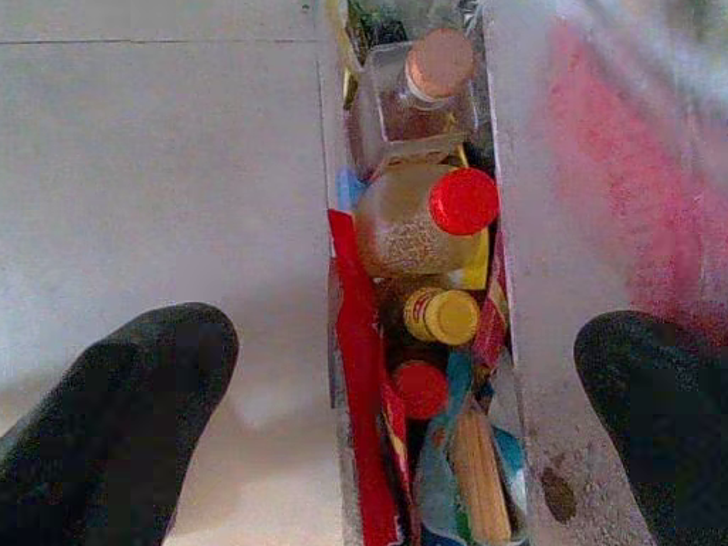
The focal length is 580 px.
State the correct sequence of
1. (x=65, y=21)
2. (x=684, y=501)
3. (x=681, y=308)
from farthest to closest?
(x=65, y=21)
(x=681, y=308)
(x=684, y=501)

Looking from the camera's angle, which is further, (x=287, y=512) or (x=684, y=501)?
(x=287, y=512)

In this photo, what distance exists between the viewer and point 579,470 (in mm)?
122

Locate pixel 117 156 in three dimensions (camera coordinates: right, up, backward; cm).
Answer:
(-26.6, 12.5, -61.1)

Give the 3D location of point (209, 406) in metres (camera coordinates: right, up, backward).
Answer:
(-0.027, -0.023, -0.098)

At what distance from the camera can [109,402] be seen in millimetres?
66

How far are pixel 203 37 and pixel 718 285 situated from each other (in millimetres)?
636

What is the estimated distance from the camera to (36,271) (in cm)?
59.6

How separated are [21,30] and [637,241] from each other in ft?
2.227

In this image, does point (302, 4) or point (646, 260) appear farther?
point (302, 4)

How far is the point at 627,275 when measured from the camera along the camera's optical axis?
0.386 ft

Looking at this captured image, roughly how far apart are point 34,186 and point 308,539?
492 millimetres

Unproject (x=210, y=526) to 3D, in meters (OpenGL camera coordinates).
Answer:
(-0.170, -0.283, -0.630)

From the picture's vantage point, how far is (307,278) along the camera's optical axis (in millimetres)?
645

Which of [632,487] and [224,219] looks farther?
[224,219]

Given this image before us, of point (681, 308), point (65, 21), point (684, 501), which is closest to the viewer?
point (684, 501)

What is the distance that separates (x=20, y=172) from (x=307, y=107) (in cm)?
31.2

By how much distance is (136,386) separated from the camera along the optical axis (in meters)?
0.070

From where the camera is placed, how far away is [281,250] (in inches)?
25.23

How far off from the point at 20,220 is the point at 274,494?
1.325 ft

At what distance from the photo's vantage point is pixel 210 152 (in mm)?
628

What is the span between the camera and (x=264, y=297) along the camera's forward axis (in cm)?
63.7
